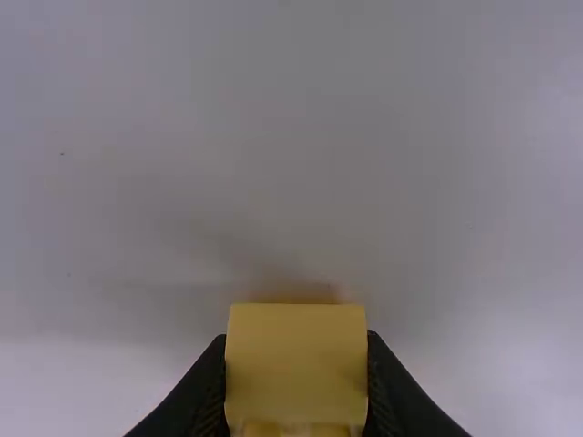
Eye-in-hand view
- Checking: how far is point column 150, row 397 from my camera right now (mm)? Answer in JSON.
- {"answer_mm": 121}
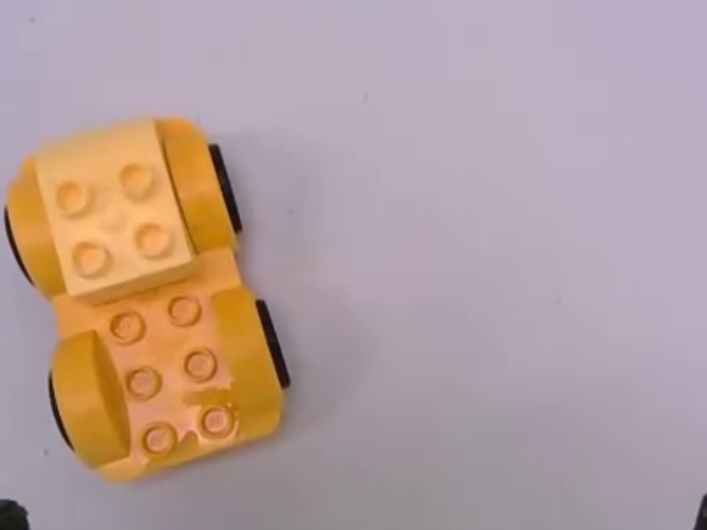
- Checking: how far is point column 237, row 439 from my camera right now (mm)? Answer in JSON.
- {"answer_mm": 187}
